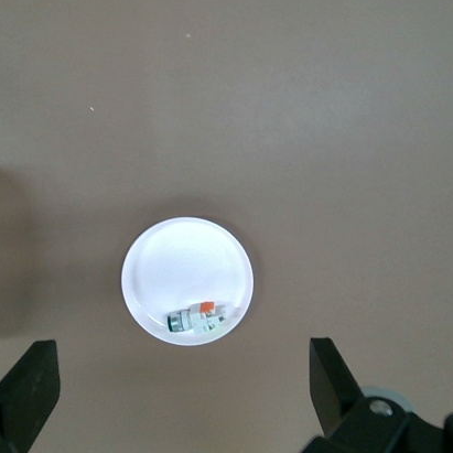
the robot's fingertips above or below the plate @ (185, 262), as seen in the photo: below
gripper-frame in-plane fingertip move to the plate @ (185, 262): 2.2 cm to the left and 9.4 cm down
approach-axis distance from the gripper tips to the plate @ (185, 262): 43.3 cm
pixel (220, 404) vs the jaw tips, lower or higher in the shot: lower
